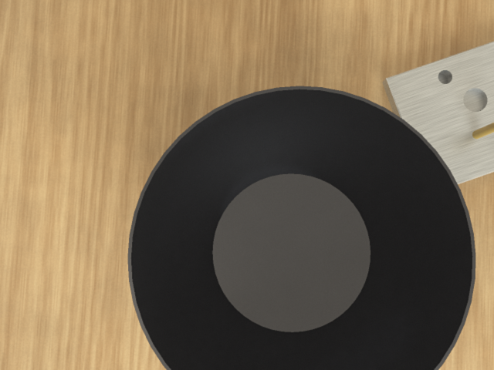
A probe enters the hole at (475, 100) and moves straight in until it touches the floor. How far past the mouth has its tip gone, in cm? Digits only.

0.5

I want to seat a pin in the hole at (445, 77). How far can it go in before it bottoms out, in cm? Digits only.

0.7

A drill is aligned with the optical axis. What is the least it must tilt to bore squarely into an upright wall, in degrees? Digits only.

86

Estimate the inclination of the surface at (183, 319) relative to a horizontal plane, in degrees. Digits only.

63

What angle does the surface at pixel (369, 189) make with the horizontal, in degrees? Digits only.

58

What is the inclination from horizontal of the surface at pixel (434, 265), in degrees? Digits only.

66

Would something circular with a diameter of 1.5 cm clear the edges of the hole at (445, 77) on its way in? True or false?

False

